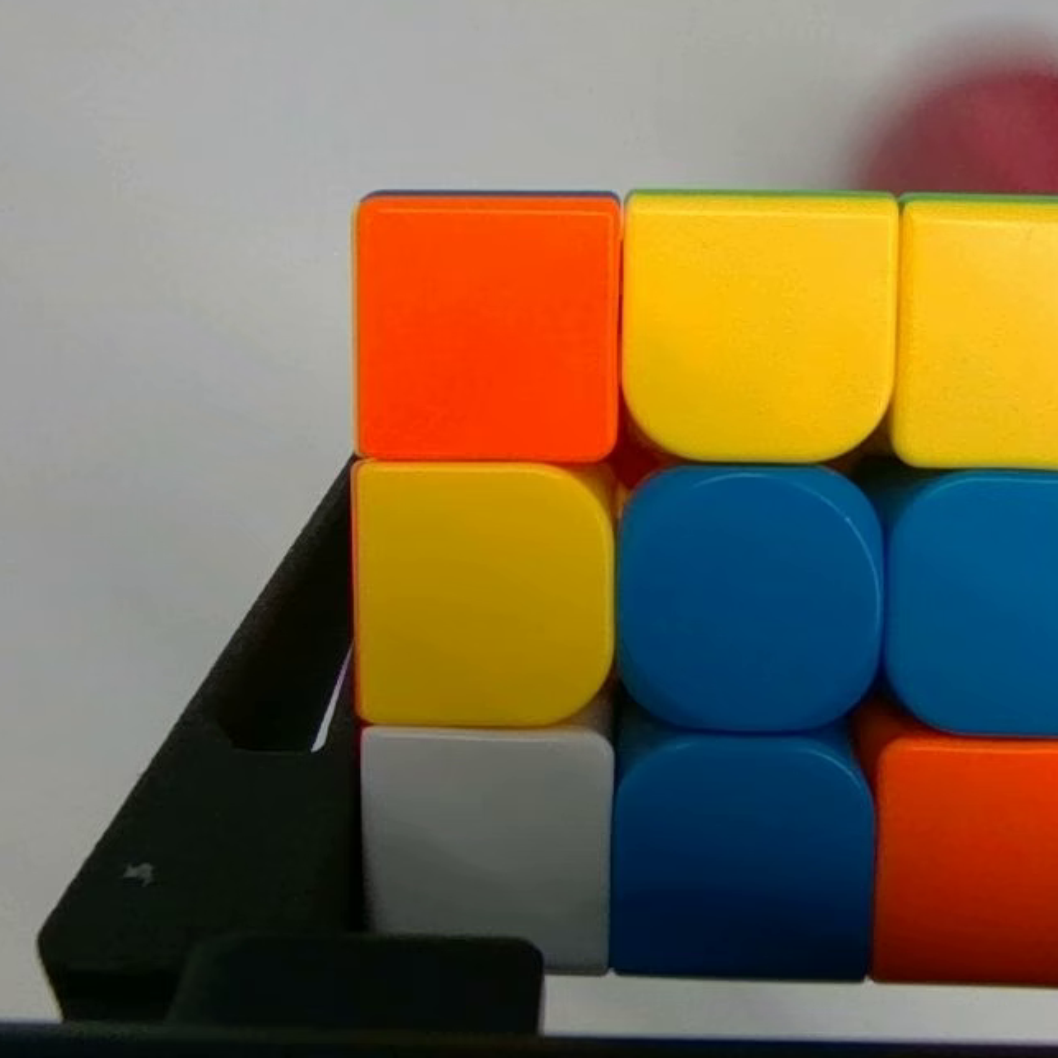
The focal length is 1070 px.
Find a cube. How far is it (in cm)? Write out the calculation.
Position in the image: (724, 394)
Edges: (757, 462), (761, 195)
Size in the image = sqrt((761 - 757)^2 + (462 - 195)^2) = 267 px
True size: about 2.0 cm
Distance from the camera = focal length * true size / size in the image = 1070 * 2.0 / 267 = 8.0 cm
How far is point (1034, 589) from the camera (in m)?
0.082
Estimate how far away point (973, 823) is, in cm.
8.4
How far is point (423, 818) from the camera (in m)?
0.086
